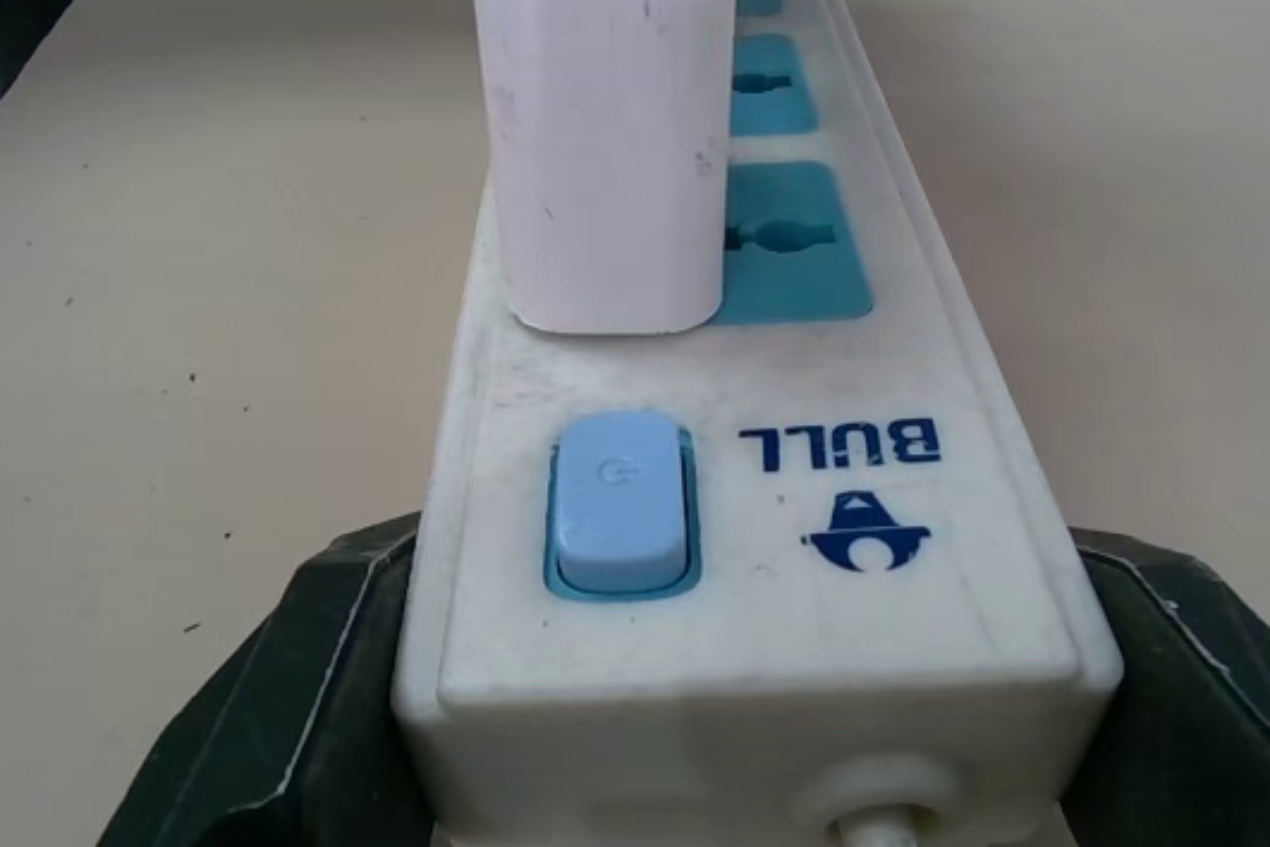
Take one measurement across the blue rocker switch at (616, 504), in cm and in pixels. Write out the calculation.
Physical size: about 1.2 cm
Edges: (548, 504), (692, 504)
Size in the image = 692 - 548 = 144 px
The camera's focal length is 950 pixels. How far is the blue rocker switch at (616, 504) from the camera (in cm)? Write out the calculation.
Distance = focal length * physical size / size in the image = 950 * 1.2 / 144 = 7.9 cm
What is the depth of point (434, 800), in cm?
7.5
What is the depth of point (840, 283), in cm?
9.9
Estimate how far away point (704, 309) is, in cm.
9.4
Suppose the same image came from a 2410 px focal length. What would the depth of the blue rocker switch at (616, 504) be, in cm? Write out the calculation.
Distance = focal length * physical size / size in the image = 2410 * 1.2 / 144 = 20.1 cm
